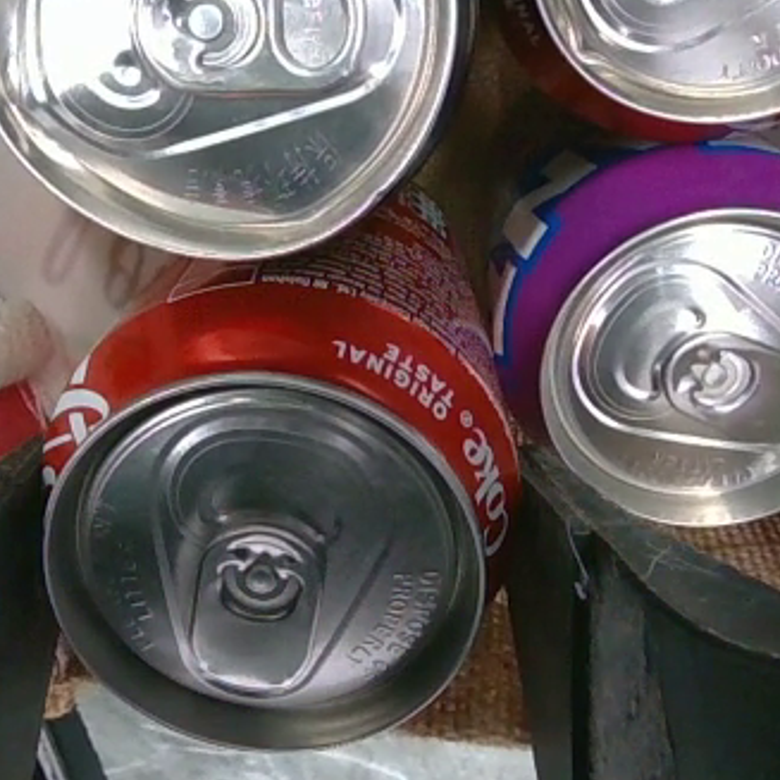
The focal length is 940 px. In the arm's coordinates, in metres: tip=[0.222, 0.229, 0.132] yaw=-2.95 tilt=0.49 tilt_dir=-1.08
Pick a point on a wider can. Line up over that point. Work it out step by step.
Wider can: at (282, 463)
Going straight down, the gripper lands at: (311, 449)
Offset right in the picture ~ 0.004 m
Offset up in the picture ~ 0.021 m
Picture right, in the arm's axes = (cos(yaw), sin(yaw)) = (cos(-2.95), sin(-2.95)) = (-0.982, -0.190)
Picture up, in the arm's axes = (-sin(yaw), cos(yaw)) = (0.190, -0.982)
Move = offset right * picture right + offset up * picture up = 0.004 * (-0.982, -0.190) + 0.021 * (0.190, -0.982) = (0.000, -0.021) m
New position = tip + move = (0.222, 0.229) + (0.000, -0.021) = (0.222, 0.208) m
Length of the move = sqrt(0.000**2 + (-0.021)**2) = 0.021 m
Lined up to begin with (within 0.02 m)? 0.021 >= 0.02, so no
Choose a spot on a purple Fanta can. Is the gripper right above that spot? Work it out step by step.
Purple Fanta can: at (697, 327)
Going straight down, the gripper lands at: (311, 449)
Offset right in the picture ~ 0.057 m
Offset up in the picture ~ 0.022 m
Picture right, in the arm's axes = (cos(yaw), sin(yaw)) = (cos(-2.95), sin(-2.95)) = (-0.982, -0.190)
Picture up, in the arm's axes = (-sin(yaw), cos(yaw)) = (0.190, -0.982)
Move = offset right * picture right + offset up * picture up = 0.057 * (-0.982, -0.190) + 0.022 * (0.190, -0.982) = (-0.052, -0.032) m
New position = tip + move = (0.222, 0.229) + (-0.052, -0.032) = (0.170, 0.197) m
Length of the move = sqrt((-0.052)**2 + (-0.032)**2) = 0.061 m
Lined up (within 0.02 m)? 0.061 >= 0.02, so no
